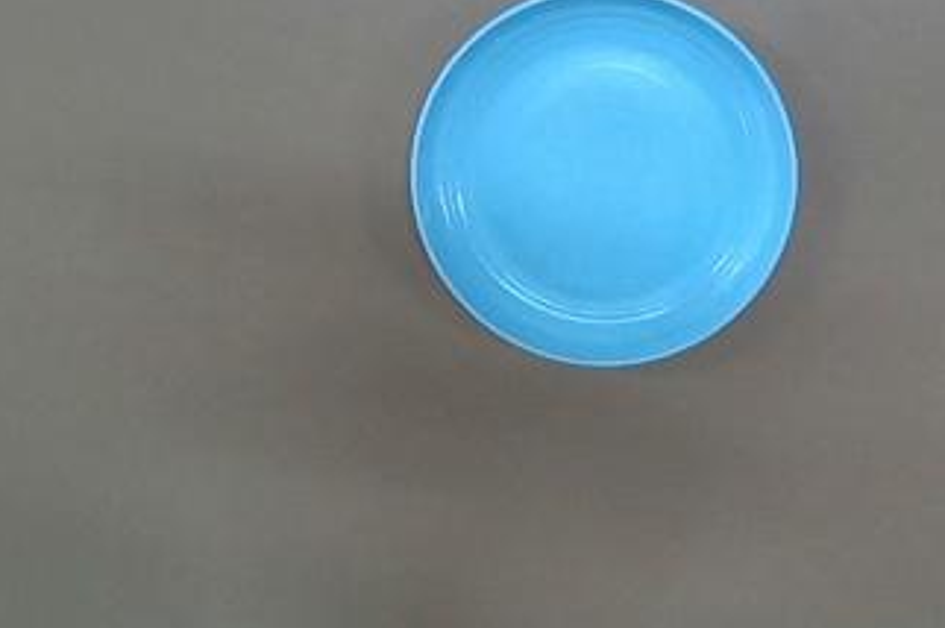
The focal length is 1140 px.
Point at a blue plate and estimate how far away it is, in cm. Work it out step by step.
Position in the image: (603, 157)
Opposite edges: (412, 176), (796, 176)
Size in pixels = 796 - 412 = 384 px
Physical size: about 19.7 cm
Distance from the camera = focal length * physical size / size in pixels = 1140 * 19.7 / 384 = 58.5 cm
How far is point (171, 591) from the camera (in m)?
0.67
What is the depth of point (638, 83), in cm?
58.8
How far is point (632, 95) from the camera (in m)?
0.59
